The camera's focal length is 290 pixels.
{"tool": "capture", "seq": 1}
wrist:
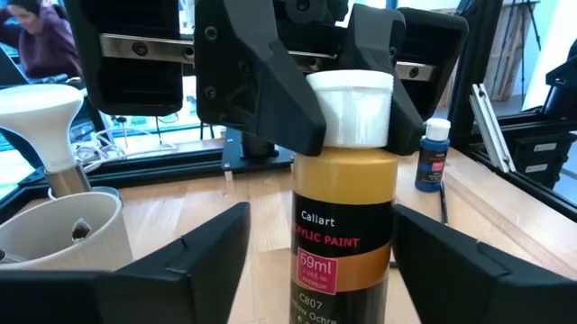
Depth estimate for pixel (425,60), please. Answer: 17.1 cm.
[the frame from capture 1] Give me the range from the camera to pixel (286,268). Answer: 30.1 cm.
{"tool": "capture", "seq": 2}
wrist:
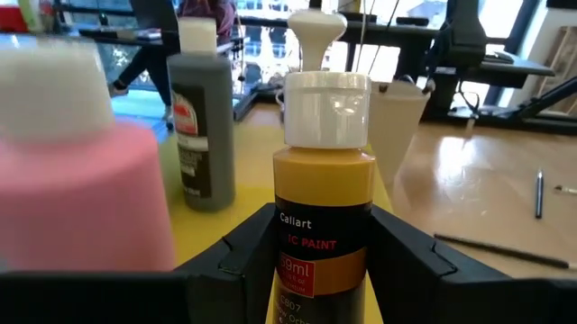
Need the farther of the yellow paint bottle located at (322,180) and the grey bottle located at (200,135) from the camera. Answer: The grey bottle.
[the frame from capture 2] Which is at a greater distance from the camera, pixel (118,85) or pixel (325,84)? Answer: Pixel (118,85).
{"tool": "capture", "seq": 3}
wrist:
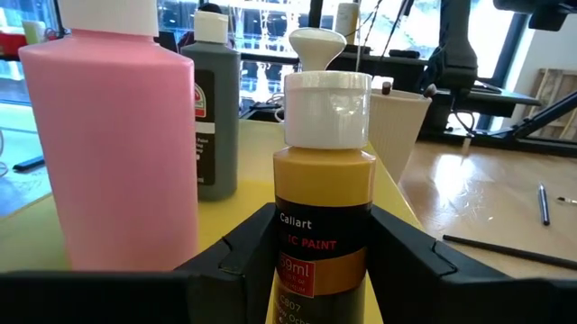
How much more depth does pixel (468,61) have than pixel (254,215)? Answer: 43.0 cm.
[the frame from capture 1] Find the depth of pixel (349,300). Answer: 9.3 cm.
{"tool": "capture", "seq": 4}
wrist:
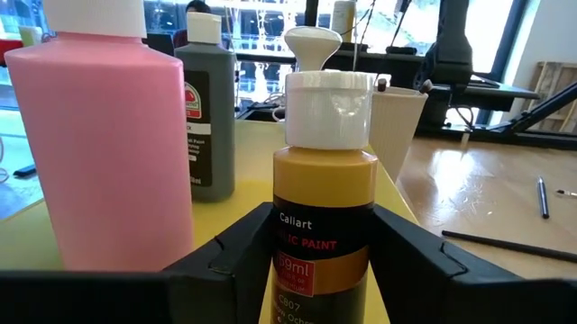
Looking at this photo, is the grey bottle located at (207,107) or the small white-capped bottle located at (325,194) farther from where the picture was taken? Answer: The grey bottle.
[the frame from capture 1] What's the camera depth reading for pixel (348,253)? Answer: 9.0 cm.
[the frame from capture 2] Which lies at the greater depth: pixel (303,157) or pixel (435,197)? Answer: Pixel (435,197).
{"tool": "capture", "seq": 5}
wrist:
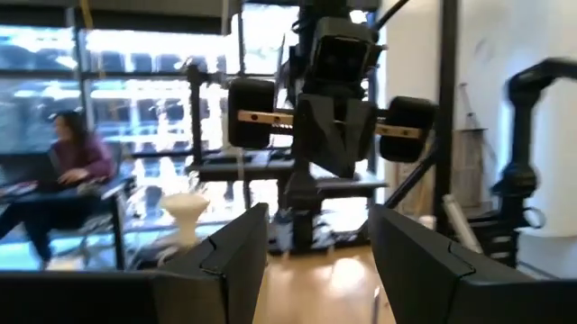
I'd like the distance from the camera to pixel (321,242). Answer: 68.4 cm.
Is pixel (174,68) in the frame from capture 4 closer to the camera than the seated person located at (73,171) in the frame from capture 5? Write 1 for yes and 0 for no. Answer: 1
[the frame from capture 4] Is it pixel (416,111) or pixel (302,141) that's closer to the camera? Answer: Pixel (302,141).
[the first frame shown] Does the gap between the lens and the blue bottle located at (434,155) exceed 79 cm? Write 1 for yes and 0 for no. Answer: 0
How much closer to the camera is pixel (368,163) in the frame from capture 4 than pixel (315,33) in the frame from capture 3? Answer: 35.7 cm.
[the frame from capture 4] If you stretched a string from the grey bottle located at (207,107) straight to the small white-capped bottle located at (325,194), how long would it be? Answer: 18.7 cm.
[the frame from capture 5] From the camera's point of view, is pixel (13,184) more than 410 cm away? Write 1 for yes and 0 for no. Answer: 0
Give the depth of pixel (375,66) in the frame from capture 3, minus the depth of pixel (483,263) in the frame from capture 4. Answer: 96.1 cm.
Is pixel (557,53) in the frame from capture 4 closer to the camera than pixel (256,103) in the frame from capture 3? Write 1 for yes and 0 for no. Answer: 0
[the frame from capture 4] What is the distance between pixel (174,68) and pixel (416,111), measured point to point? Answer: 25.8 cm.
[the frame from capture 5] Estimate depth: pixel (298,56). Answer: 31.9 cm.
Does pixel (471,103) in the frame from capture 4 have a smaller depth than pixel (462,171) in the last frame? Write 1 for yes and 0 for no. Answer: 1
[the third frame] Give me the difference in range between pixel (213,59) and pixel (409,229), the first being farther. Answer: 14.7 cm.
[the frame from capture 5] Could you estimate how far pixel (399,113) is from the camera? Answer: 26.9 cm.
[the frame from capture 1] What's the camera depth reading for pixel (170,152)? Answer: 54.4 cm.
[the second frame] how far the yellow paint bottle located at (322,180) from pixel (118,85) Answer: 254.5 cm.
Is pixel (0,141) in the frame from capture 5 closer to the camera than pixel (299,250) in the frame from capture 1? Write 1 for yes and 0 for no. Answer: 0
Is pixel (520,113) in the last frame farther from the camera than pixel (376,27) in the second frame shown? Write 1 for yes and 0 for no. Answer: 0
